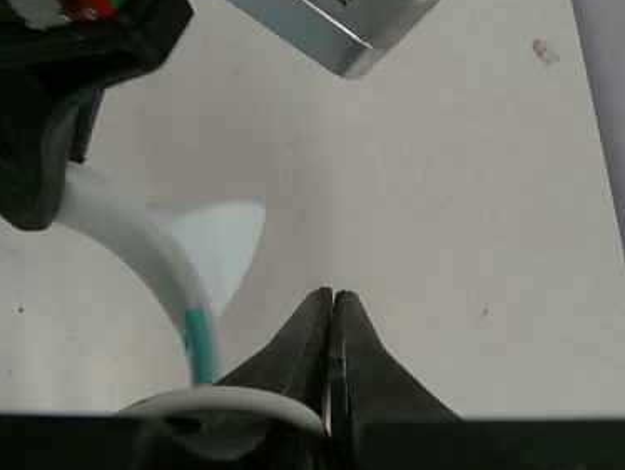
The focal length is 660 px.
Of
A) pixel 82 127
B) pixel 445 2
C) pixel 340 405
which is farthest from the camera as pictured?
pixel 445 2

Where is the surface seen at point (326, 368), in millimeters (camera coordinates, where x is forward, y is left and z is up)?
(98, -2, -20)

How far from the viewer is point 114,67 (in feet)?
0.458

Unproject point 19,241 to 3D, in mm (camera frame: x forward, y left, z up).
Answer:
(390, 169, -4)

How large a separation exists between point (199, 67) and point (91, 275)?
0.162 meters

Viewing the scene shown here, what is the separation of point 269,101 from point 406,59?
13.2 centimetres

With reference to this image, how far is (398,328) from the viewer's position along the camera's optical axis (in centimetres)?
47.0

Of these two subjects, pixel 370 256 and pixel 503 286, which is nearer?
pixel 370 256

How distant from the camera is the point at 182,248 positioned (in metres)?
0.207

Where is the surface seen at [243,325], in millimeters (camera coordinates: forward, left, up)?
(428, 44, -58)

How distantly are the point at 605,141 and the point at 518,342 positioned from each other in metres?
0.236

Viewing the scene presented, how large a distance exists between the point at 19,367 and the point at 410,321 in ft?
0.836

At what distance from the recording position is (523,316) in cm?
51.6

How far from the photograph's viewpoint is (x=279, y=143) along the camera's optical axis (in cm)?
47.1

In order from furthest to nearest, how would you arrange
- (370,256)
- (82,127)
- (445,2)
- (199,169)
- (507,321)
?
(445,2) > (507,321) > (370,256) > (199,169) > (82,127)

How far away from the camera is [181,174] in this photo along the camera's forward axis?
437 mm

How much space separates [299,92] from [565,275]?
270 millimetres

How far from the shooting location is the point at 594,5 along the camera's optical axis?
62.3 centimetres

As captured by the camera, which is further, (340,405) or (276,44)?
(276,44)

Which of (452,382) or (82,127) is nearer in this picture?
(82,127)

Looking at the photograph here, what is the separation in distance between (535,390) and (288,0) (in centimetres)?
46.3

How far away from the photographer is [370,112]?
1.664ft

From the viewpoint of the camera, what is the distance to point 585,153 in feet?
1.939
